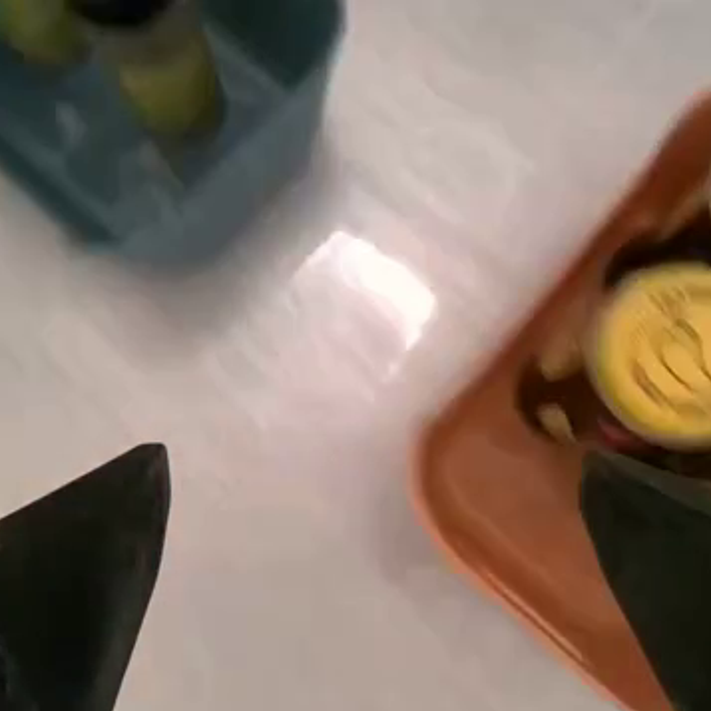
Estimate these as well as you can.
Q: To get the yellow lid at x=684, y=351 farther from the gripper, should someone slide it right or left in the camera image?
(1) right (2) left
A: 1
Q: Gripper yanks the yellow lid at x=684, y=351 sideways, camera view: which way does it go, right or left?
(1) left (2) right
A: 1
